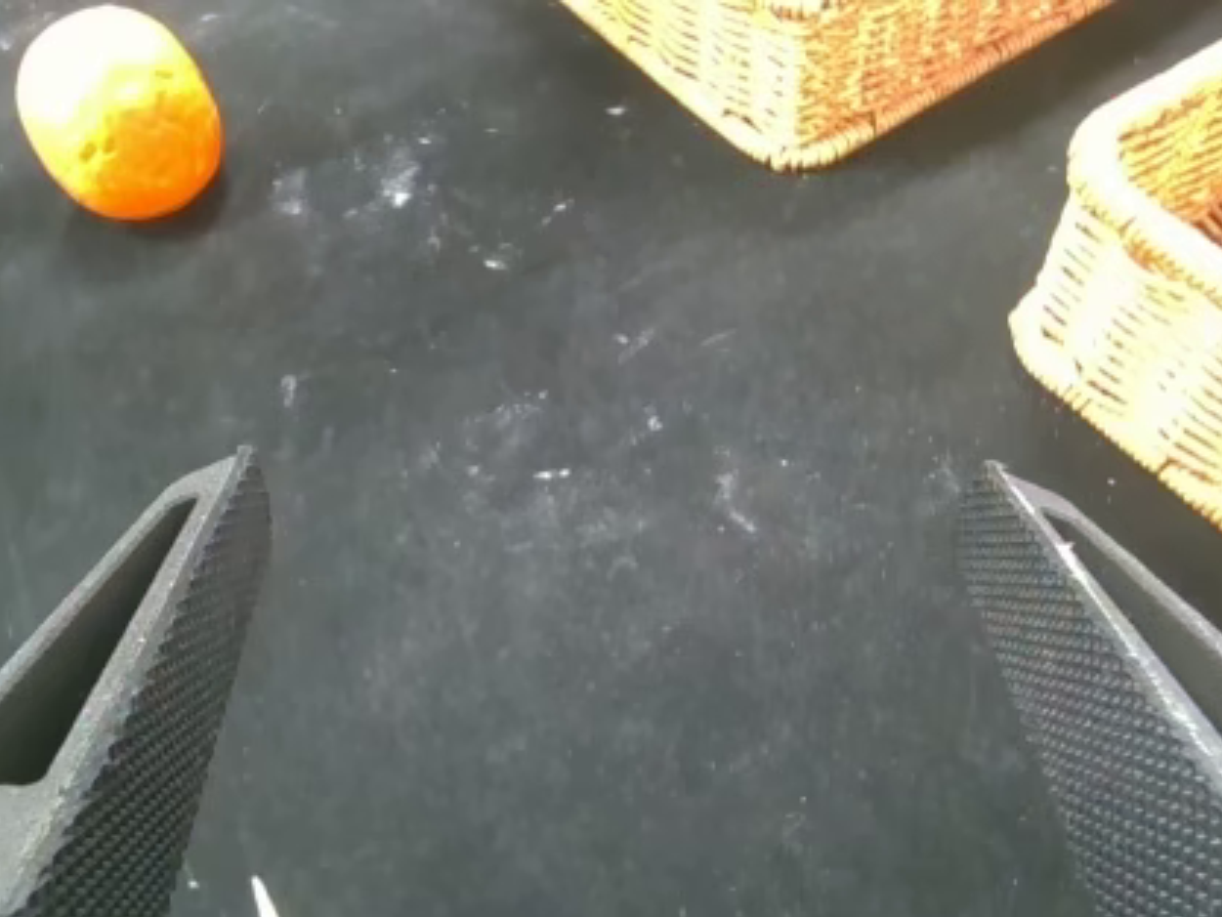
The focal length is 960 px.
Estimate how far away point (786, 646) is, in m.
0.256
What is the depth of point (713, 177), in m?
0.353
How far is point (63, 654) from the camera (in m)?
0.095
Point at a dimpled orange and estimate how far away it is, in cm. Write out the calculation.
Pixel: (115, 101)
Edges: (46, 163), (195, 63)
Size in the image = sqrt((195 - 46)^2 + (163 - 63)^2) = 179 px
Real size ≈ 6.9 cm
Distance = focal length * real size / size in the image = 960 * 6.9 / 179 = 37.0 cm
